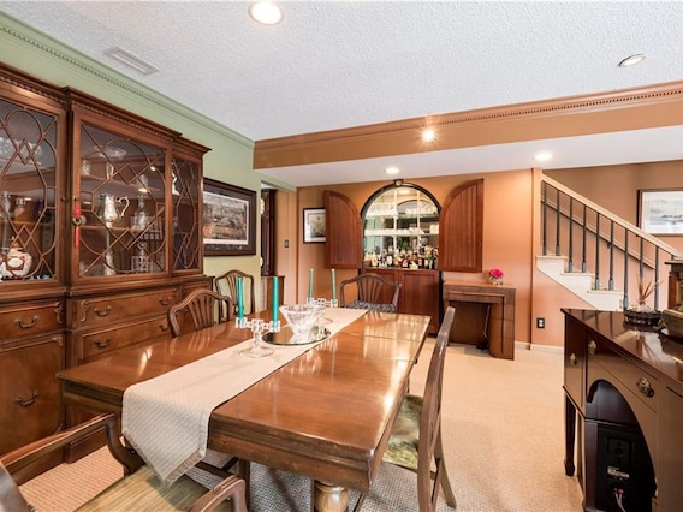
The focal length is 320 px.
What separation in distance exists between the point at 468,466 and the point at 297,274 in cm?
386

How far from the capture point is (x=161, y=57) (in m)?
2.15

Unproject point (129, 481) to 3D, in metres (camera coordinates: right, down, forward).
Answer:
(-0.68, 0.72, 1.02)

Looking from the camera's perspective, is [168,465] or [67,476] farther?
[67,476]

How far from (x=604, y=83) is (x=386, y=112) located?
1684 millimetres

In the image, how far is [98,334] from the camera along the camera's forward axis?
1.92 meters

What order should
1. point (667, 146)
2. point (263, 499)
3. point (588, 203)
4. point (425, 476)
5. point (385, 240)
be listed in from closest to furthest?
point (425, 476) < point (263, 499) < point (667, 146) < point (588, 203) < point (385, 240)

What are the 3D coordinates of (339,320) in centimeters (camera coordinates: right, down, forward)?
(-1, 42, 210)

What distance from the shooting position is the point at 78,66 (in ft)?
6.95

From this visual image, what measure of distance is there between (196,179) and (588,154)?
3.85m

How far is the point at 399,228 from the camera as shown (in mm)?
4783

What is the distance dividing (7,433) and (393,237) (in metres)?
4.24

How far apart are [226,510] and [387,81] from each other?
266cm

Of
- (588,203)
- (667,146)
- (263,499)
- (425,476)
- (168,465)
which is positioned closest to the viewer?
(168,465)

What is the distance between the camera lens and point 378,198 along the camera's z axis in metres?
4.80

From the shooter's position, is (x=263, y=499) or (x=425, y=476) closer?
(x=425, y=476)

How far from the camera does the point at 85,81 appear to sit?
85.3 inches

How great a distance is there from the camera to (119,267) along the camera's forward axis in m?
2.21

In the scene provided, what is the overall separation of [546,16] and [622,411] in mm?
2029

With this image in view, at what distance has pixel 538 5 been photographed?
1.71 metres

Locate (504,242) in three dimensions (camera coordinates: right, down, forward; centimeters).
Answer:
(206, -17, 411)

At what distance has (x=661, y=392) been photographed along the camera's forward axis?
0.95 metres
